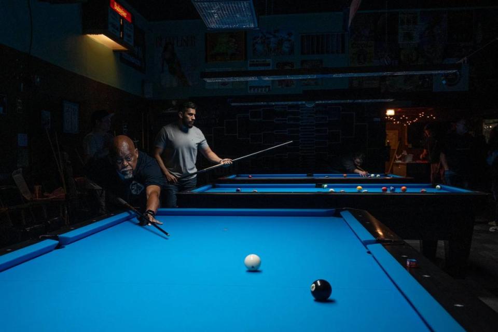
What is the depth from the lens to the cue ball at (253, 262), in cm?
125.8
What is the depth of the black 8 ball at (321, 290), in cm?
99.7
